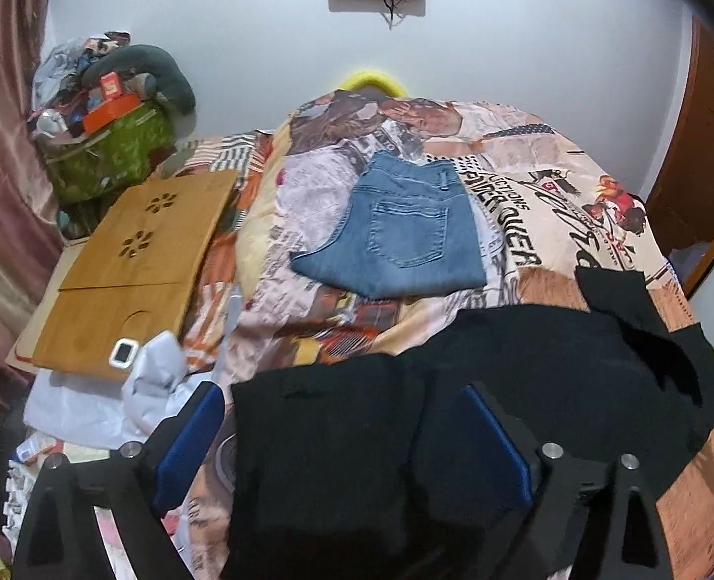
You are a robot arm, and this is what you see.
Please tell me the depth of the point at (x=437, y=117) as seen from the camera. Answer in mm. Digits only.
642
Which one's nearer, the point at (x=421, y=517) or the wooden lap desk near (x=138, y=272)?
point at (x=421, y=517)
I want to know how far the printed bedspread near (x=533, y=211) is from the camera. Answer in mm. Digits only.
412
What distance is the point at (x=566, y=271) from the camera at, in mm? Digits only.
356
